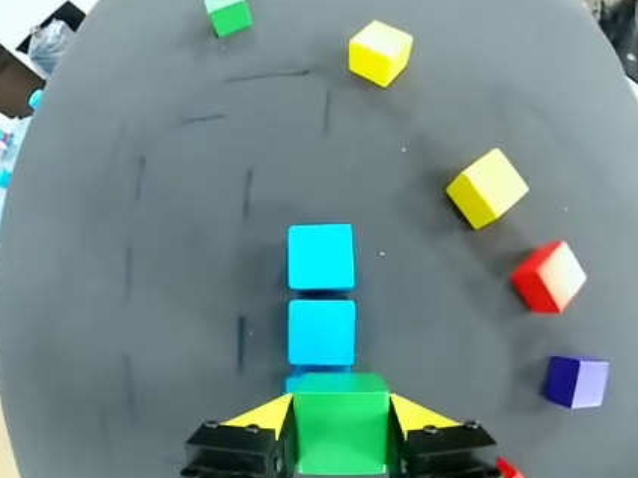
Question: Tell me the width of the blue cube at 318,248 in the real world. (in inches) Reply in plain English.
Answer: The real-world width of the blue cube at 318,248 is close to 1.2 in.

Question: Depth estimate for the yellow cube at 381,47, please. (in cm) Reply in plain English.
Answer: The yellow cube at 381,47 appears at a camera distance of 15.5 cm.

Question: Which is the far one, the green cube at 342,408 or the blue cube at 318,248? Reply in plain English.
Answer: Checking the green cube at 342,408 against the blue cube at 318,248, the farther from the camera turns out to be the blue cube.

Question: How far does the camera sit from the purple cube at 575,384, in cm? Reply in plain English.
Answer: Measured from the camera, the purple cube at 575,384 is 14.0 cm away.

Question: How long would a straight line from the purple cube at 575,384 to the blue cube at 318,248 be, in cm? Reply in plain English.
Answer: The 3D distance between the purple cube at 575,384 and the blue cube at 318,248 comes to 16.5 cm.

